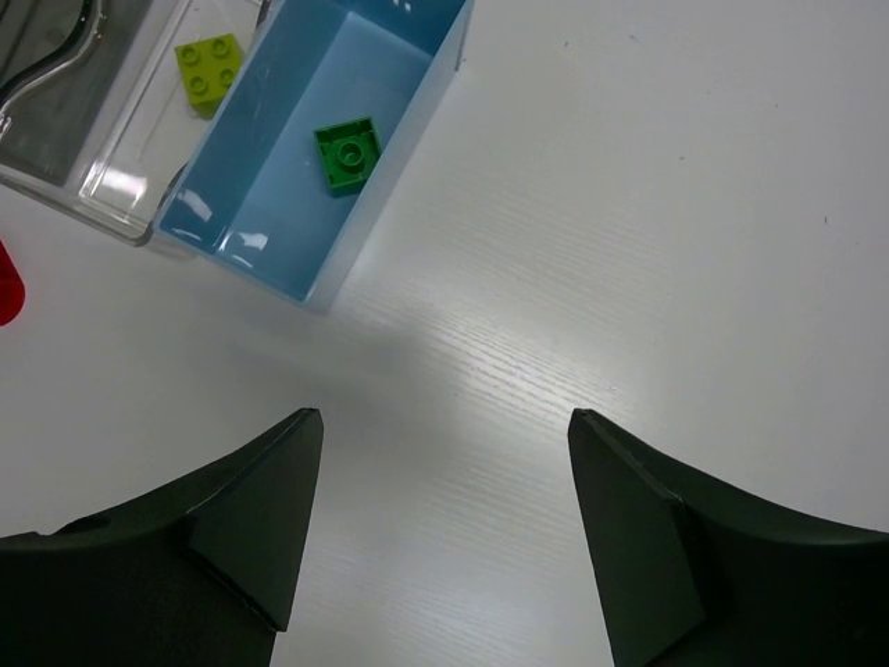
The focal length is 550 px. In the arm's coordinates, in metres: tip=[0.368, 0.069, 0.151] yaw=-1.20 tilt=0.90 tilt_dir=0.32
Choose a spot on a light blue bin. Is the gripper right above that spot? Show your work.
Light blue bin: at (252, 202)
Where the gripper would land: (427, 389)
Gap right in the image ≈ -0.098 m
Gap up in the image ≈ 0.105 m
Image right, in the arm's axes = (cos(yaw), sin(yaw)) = (cos(-1.20), sin(-1.20)) = (0.362, -0.932)
Image up, in the arm's axes = (-sin(yaw), cos(yaw)) = (0.932, 0.362)
Move = gap right × image right + gap up × image up = -0.098 × (0.362, -0.932) + 0.105 × (0.932, 0.362) = (0.062, 0.129) m
Goal = tip + move = (0.368, 0.069) + (0.062, 0.129) = (0.430, 0.198) m
Distance to move = √(0.062² + 0.129²) = 0.143 m
Lined up (within 0.02 m)? 0.143 ≥ 0.02, so no
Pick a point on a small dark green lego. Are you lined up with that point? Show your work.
Small dark green lego: at (350, 146)
Where the gripper would land: (427, 389)
Gap right in the image ≈ -0.041 m
Gap up in the image ≈ 0.131 m
Image right, in the arm's axes = (cos(yaw), sin(yaw)) = (cos(-1.20), sin(-1.20)) = (0.362, -0.932)
Image up, in the arm's axes = (-sin(yaw), cos(yaw)) = (0.932, 0.362)
Move = gap right × image right + gap up × image up = -0.041 × (0.362, -0.932) + 0.131 × (0.932, 0.362) = (0.107, 0.086) m
Goal = tip + move = (0.368, 0.069) + (0.107, 0.086) = (0.475, 0.155) m
Distance to move = √(0.107² + 0.086²) = 0.137 m
Lined up (within 0.02 m)? 0.137 ≥ 0.02, so no
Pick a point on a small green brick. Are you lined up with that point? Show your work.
Small green brick: at (209, 61)
Where the gripper would land: (427, 389)
Gap right in the image ≈ -0.115 m
Gap up in the image ≈ 0.173 m
Image right, in the arm's axes = (cos(yaw), sin(yaw)) = (cos(-1.20), sin(-1.20)) = (0.362, -0.932)
Image up, in the arm's axes = (-sin(yaw), cos(yaw)) = (0.932, 0.362)
Move = gap right × image right + gap up × image up = -0.115 × (0.362, -0.932) + 0.173 × (0.932, 0.362) = (0.120, 0.170) m
Goal = tip + move = (0.368, 0.069) + (0.120, 0.170) = (0.488, 0.239) m
Distance to move = √(0.120² + 0.170²) = 0.208 m
Lined up (within 0.02 m)? 0.208 ≥ 0.02, so no
